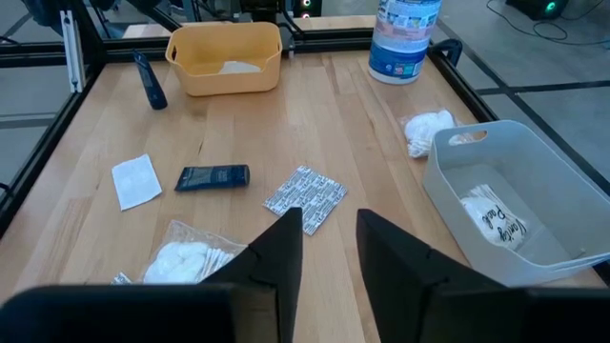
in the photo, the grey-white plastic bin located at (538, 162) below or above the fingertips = above
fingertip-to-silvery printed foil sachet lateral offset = left: 0.009 m
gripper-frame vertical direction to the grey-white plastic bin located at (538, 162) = down
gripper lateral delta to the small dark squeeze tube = left: 0.138 m
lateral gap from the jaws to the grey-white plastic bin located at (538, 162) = right: 0.294 m
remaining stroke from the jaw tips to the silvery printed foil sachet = 0.294 m
